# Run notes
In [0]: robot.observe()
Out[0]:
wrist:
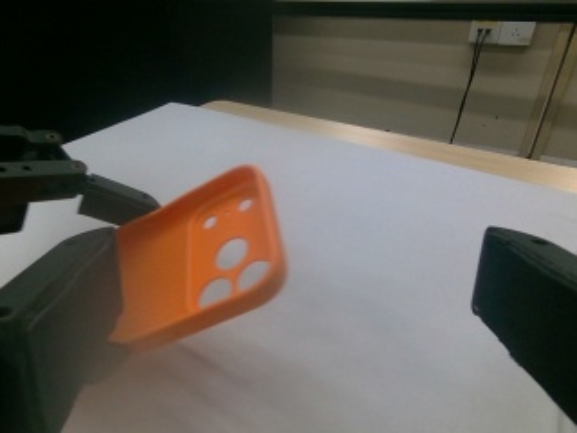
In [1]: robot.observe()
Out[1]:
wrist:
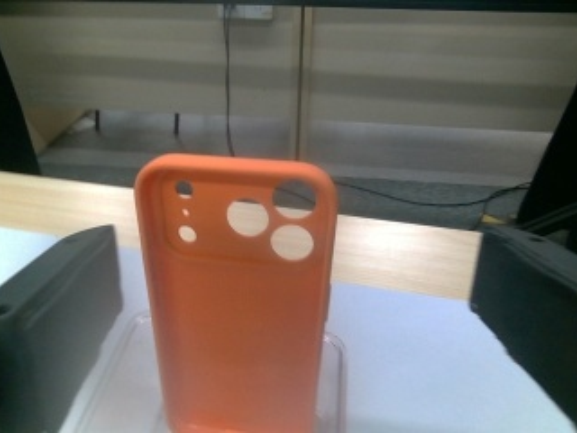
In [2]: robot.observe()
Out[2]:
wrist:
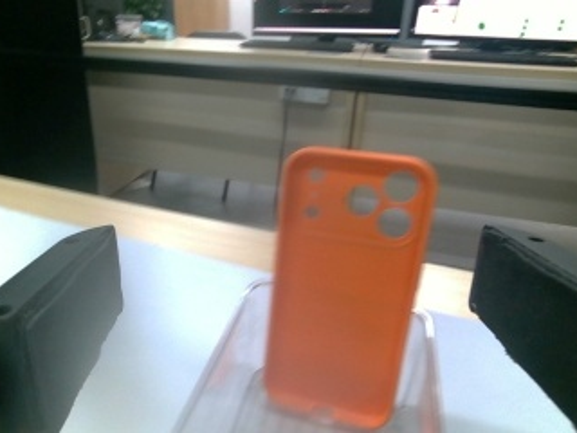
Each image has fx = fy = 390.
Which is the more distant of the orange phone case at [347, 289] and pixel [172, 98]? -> pixel [172, 98]
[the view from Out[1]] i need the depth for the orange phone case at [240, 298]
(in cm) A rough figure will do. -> 16 centimeters
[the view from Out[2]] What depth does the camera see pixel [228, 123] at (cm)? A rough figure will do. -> 144 centimeters
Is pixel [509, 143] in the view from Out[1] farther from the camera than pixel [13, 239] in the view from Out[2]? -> yes
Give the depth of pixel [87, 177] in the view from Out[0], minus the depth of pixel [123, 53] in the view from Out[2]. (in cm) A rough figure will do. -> -100 centimeters
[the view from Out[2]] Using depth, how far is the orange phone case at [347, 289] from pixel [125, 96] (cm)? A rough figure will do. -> 153 centimeters
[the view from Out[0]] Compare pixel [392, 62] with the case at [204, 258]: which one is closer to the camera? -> the case at [204, 258]
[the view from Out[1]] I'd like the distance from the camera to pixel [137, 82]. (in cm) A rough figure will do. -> 135 centimeters
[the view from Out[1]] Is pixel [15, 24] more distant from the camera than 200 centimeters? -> no
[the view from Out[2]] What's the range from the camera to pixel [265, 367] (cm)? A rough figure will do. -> 24 centimeters
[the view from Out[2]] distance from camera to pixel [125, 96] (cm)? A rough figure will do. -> 149 centimeters
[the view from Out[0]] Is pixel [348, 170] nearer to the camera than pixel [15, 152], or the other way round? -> pixel [15, 152]
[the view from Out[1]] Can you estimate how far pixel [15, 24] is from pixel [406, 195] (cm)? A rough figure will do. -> 153 centimeters
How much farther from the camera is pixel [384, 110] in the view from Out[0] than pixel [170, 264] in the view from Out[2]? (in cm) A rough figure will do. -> 117 centimeters
